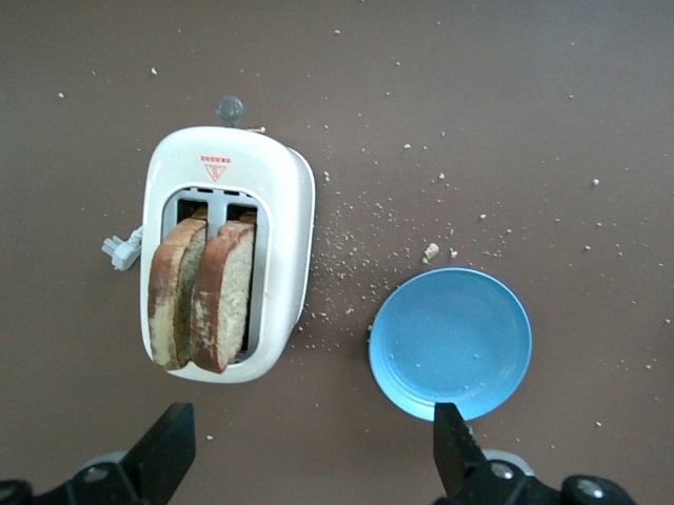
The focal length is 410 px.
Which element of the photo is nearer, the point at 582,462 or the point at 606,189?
the point at 606,189

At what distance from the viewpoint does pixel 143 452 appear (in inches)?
4.54

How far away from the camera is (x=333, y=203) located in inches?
19.27

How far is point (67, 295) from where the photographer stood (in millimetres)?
507

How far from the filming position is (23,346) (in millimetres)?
518

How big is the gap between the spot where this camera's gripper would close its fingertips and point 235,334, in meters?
0.18

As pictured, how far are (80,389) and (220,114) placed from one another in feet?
1.39

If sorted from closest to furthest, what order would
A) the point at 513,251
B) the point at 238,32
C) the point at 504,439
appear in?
the point at 238,32
the point at 513,251
the point at 504,439

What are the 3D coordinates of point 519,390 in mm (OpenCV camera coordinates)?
(232, 174, 526)

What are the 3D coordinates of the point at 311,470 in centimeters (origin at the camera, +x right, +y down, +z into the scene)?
(-3.9, 28.8, 54.5)

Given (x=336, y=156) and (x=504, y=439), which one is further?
(x=504, y=439)

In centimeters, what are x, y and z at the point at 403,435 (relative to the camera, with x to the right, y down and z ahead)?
(8.4, 23.6, 53.6)

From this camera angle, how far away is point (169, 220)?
0.34 metres

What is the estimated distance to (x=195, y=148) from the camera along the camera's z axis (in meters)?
0.32

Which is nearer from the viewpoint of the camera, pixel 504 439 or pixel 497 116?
pixel 497 116

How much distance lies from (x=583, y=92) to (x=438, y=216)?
0.22 m

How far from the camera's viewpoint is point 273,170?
32.5cm

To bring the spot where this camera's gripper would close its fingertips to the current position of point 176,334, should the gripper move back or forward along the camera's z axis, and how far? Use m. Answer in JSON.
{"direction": "forward", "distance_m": 0.119}

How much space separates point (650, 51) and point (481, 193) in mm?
243

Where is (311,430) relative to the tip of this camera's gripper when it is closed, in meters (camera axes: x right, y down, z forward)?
(-0.028, 0.168, 0.372)

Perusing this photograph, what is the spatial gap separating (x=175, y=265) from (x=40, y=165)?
345mm

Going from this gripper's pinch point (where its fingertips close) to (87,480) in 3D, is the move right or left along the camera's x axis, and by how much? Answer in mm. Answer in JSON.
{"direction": "left", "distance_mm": 53}

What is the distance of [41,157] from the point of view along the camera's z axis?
481 millimetres

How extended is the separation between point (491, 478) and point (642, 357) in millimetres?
549

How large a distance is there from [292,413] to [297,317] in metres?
0.16

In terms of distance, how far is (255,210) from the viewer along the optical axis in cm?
35.8

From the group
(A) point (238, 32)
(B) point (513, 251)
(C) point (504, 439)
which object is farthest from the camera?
(C) point (504, 439)
